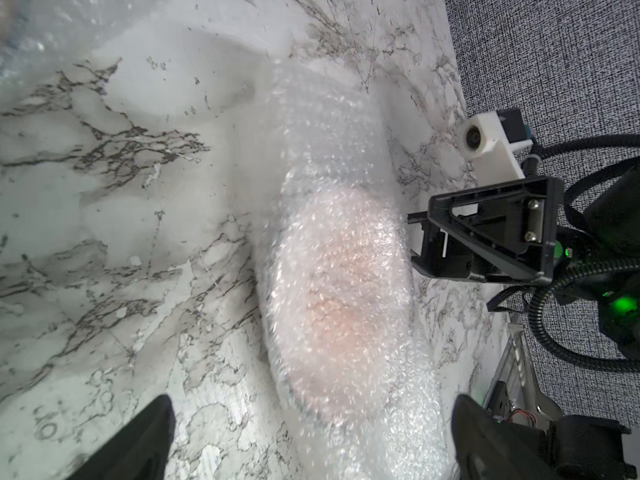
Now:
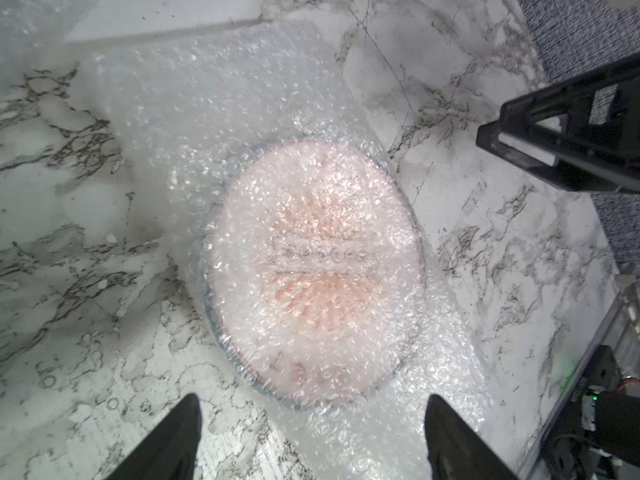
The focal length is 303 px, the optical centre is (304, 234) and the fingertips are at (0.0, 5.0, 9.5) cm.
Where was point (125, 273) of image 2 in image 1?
[146, 301]
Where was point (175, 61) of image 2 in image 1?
[216, 80]
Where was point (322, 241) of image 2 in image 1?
[349, 280]
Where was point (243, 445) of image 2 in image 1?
out of view
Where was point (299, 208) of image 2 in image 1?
[336, 248]
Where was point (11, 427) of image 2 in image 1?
out of view
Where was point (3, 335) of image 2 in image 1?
out of view
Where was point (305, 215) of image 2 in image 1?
[339, 254]
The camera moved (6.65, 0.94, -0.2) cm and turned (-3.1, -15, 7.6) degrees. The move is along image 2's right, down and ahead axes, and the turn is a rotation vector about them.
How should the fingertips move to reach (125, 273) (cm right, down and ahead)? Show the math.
In image 1: (146, 301)
Lens distortion: small
With the camera's turn undone = (146, 301) rotated by (3.1, 15, -7.6) degrees = (245, 292)
Parallax in x = 245 - 125 = 120 px
Pixels from centre = 245 - 304 = -59 px
Depth = (focal length * move right - pixels from centre * move ahead) / parallax = (303 * 6.65 - (-59) * (-0.2)) / 120 = (2014.95 - 11.8) / 120 = 2003.15 / 120 = 16.7 cm
Right of the camera ~ -9.9 cm
Down from the camera ~ 2.0 cm
From the fingertips = (right, down, depth) - fingertips = (-9.9, 2.0, 16.7) - (0.0, 5.0, 9.5) = (-9.9, -3.0, 7.2) cm
Between the fingers? no
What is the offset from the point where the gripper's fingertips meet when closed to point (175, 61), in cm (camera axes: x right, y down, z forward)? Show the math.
In image 1: (216, 80)
Lens distortion: small
With the camera's turn undone = (216, 80) rotated by (3.1, 15, -7.6) degrees = (276, 75)
Parallax in x = 276 - 175 = 101 px
Pixels from centre = 276 - 304 = -28 px
Depth = (focal length * move right - pixels from centre * move ahead) / parallax = (303 * 6.65 - (-28) * (-0.2)) / 101 = (2014.95 - 5.6) / 101 = 2009.35 / 101 = 19.9 cm
Right of the camera ~ -8.5 cm
Down from the camera ~ -10.7 cm
From the fingertips = (right, down, depth) - fingertips = (-8.5, -10.7, 19.9) - (0.0, 5.0, 9.5) = (-8.5, -15.7, 10.4) cm
Between the fingers? no
